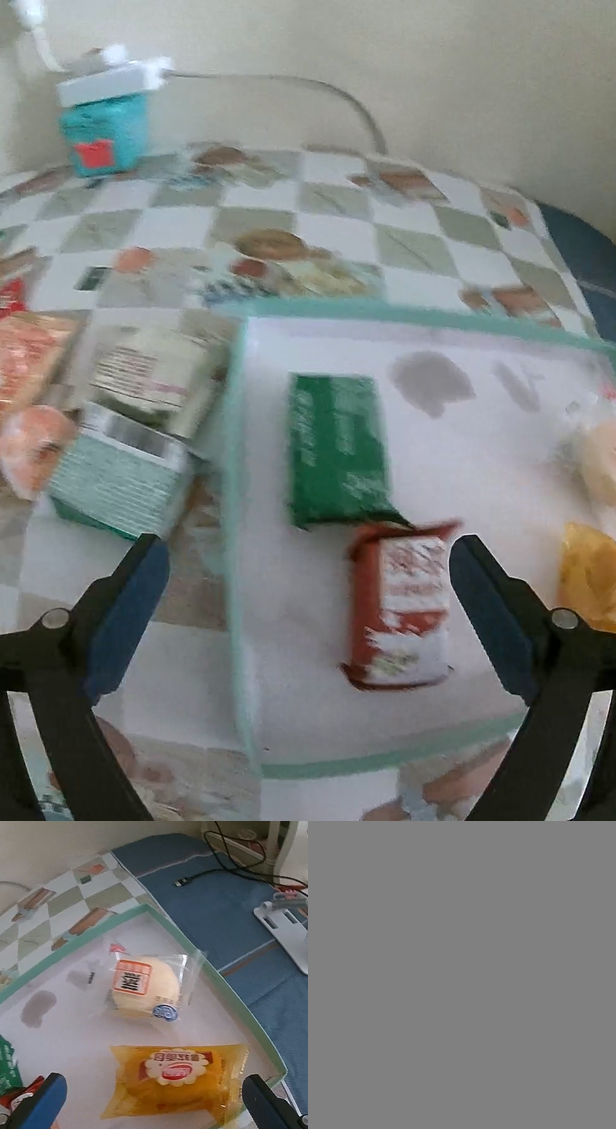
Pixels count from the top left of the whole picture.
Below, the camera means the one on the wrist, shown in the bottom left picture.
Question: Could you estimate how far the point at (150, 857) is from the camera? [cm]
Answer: 37.2 cm

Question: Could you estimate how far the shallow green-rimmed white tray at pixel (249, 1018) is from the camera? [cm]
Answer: 16.0 cm

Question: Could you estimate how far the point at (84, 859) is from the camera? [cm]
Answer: 40.9 cm

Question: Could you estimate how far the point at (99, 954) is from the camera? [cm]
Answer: 25.0 cm

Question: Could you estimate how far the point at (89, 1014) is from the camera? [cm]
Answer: 20.9 cm

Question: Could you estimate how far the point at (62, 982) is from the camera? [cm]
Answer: 23.6 cm

